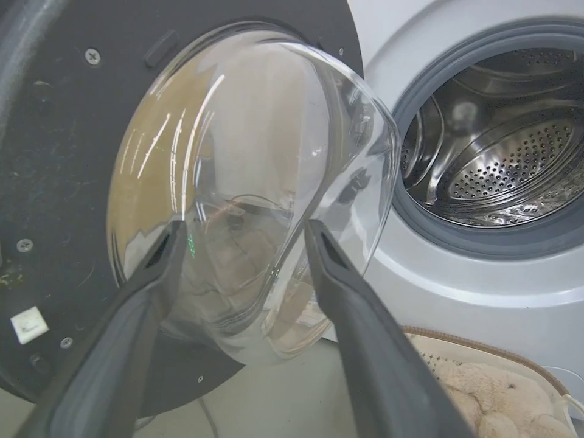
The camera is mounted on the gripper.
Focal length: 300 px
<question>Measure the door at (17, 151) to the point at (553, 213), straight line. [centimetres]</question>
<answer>Approximately 67.1 cm.</answer>
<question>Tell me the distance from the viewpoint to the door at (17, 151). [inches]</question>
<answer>Approximately 5.1 in.</answer>
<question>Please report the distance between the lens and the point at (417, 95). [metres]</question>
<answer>Approximately 0.450 m.</answer>
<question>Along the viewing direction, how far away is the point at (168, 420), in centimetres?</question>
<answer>Approximately 55.3 cm.</answer>
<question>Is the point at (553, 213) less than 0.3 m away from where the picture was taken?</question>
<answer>No.</answer>
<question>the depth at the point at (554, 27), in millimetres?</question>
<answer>Approximately 372 mm.</answer>
